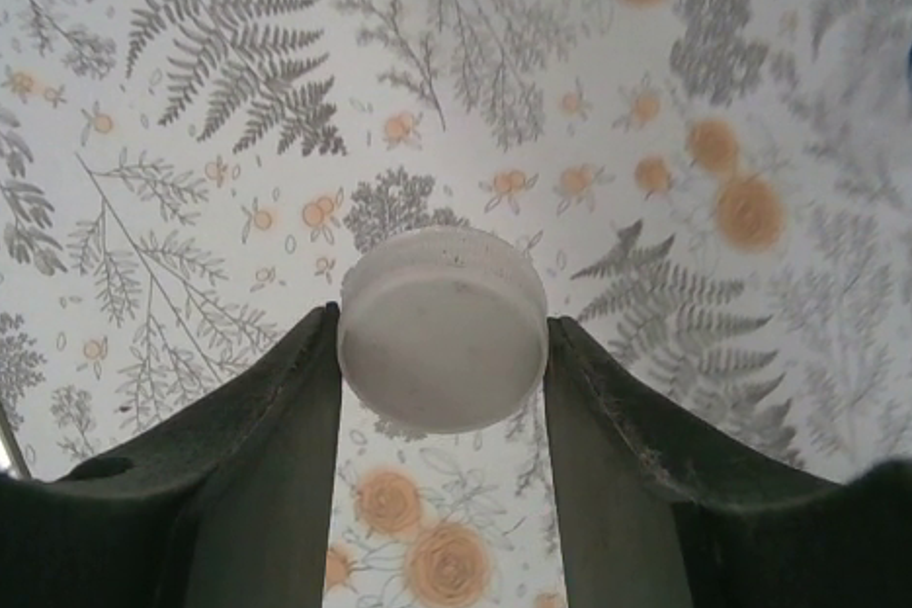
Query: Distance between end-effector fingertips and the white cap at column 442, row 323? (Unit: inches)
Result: 0.4 inches
